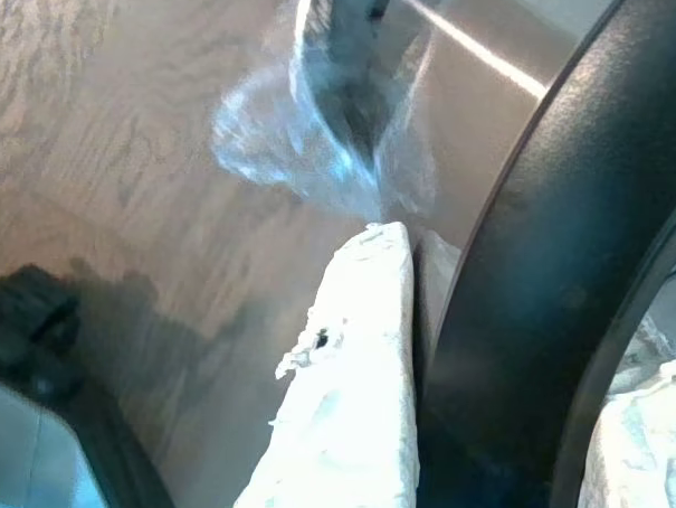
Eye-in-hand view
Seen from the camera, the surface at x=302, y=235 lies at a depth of 80 cm.
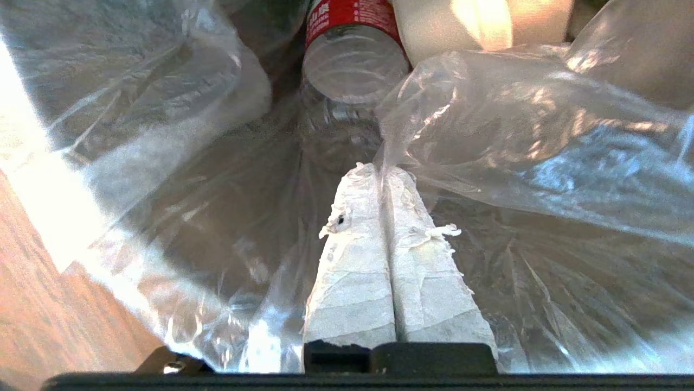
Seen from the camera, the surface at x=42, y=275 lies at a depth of 70 cm.
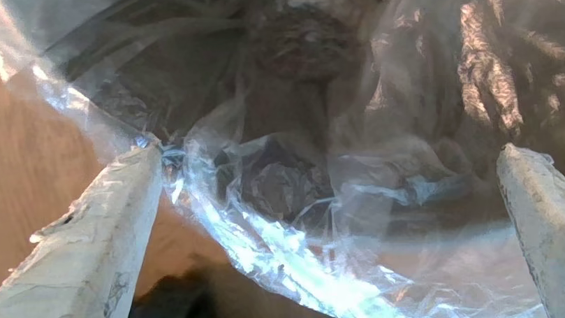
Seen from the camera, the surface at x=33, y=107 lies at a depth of 55 cm.
